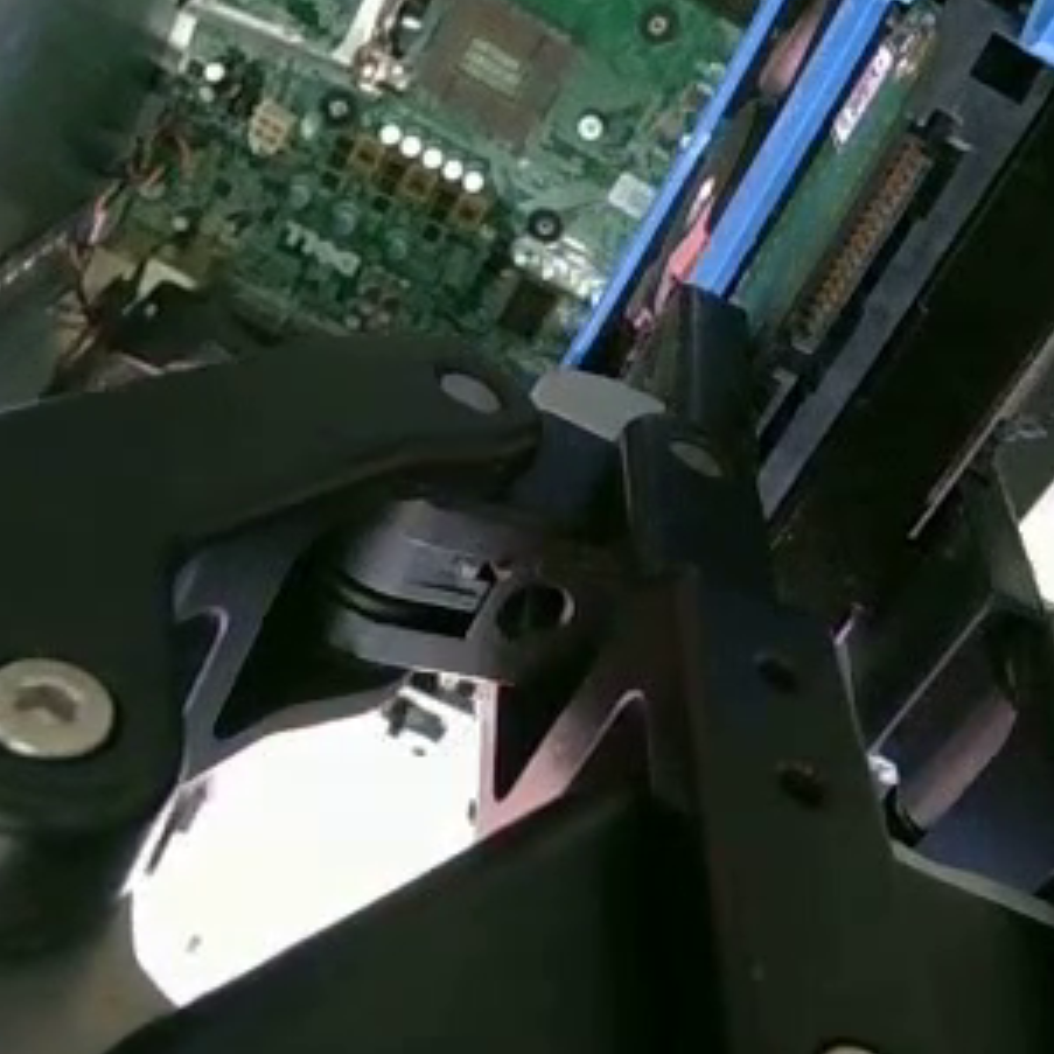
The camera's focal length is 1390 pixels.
Question: What's the actual width across the processor chip near (495, 61)? Use cm. Number only.
Answer: 4.2

Question: distance from camera to the processor chip near (495, 61)? Use cm. Number only.
Answer: 43.3

